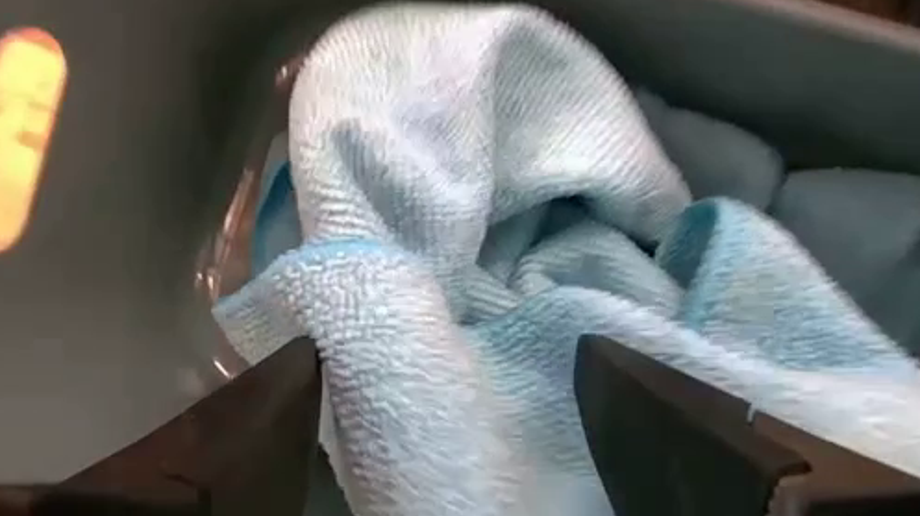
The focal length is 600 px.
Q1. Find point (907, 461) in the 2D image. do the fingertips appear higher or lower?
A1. Higher.

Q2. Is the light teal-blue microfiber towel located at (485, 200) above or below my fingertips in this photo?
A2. Above.

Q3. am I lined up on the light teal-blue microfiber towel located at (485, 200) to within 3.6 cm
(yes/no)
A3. yes

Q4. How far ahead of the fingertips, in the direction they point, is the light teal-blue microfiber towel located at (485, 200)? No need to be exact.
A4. Approximately 0.03 m.

